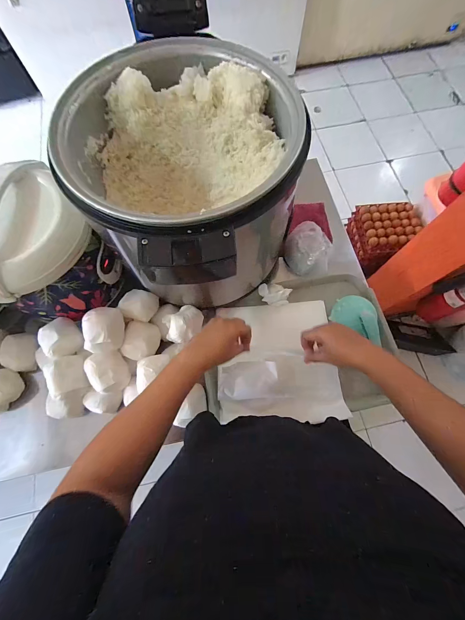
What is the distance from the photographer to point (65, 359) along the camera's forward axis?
0.50 metres

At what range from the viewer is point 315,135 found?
6.556ft

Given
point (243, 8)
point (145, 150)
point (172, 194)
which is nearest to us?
point (145, 150)

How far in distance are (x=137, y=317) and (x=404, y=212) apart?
1.41 m

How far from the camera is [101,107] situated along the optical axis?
0.43 meters

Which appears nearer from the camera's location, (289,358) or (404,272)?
(289,358)

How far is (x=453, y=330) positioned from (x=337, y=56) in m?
2.25

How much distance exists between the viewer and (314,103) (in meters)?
2.04

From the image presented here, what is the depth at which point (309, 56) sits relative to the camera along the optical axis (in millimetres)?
1980

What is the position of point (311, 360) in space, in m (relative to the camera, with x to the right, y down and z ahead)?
(0.145, 0.092, 0.483)

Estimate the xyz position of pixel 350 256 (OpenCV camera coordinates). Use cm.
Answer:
(29.9, -13.5, 66.8)

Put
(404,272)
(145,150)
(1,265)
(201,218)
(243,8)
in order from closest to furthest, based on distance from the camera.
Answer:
(201,218) < (1,265) < (145,150) < (404,272) < (243,8)

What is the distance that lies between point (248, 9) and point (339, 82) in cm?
84.3

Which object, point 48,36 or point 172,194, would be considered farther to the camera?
point 48,36

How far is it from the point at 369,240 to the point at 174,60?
1.15 m

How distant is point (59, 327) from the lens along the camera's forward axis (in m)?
0.51

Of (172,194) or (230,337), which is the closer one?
(230,337)

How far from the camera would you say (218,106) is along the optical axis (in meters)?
0.43

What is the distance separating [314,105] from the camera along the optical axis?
202.0 cm

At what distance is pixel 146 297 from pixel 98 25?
2213 mm

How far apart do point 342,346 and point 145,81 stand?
52.4 centimetres

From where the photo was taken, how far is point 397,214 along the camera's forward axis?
4.331 feet

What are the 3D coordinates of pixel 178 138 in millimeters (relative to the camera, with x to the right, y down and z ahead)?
(-96, -306, 468)
